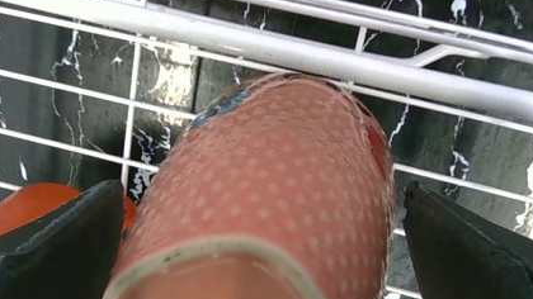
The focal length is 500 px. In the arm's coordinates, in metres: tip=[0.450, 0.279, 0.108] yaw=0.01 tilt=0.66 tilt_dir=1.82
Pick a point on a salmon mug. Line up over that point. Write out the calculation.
Salmon mug: at (243, 293)
Spot straight below the gripper: (260, 195)
Gap right in the image ≈ 0.007 m, ignoring height (the point only appears left of the landing spot because of the viewpoint)
Gap up in the image ≈ -0.001 m
Image right, in the arm's axes = (cos(yaw), sin(yaw)) = (cos(0.01), sin(0.01)) = (1.000, 0.010)
Image up, in the arm's axes = (-sin(yaw), cos(yaw)) = (-0.010, 1.000)
Move = gap right × image right + gap up × image up = 0.007 × (1.000, 0.010) + (-0.001) × (-0.010, 1.000) = (0.007, -0.001) m
Target = tip + move = (0.450, 0.279) + (0.007, -0.001) = (0.457, 0.278) m
Length of the move = √(0.007² + (-0.001)²) = 0.007 m
Already lined up (within 0.02 m)? 0.007 < 0.02, so yes
